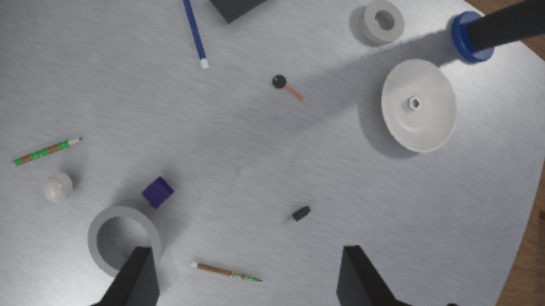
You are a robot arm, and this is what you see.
Input: In this picture, how far from the camera is the spot at 488,239?
1) 20.1 in 2) 10.0 in
Output: 1
Input: What is the true 3D distance from the key at pixel 286,86 to the pen at pixel 225,271?
1) 4.5 in 2) 10.7 in 3) 6.9 in 4) 3.0 in
Output: 2
Input: For this image, determine the depth of the pen at pixel 225,271.
1) 54.5 in 2) 30.8 in 3) 17.4 in
Output: 3
Input: What is the distance between the camera and the pencil at pixel 193,29?
1) 1.9 in 2) 16.6 in 3) 8.0 in 4) 3.9 in
Output: 2
Input: Where along the depth axis is the block at pixel 157,192, counting from the camera?
1) 15.9 in 2) 8.4 in 3) 30.1 in 4) 4.5 in
Output: 1
Input: Estimate how far from the lens the plug at pixel 300,214 is.
1) 17.6 in 2) 27.6 in 3) 43.3 in
Output: 1
Input: At what distance from the camera does the key at pixel 286,86 appear?
1) 35.5 in 2) 17.6 in
Output: 2
Input: please estimate depth for the spot at 279,94
1) 12.3 in 2) 17.7 in
Output: 2
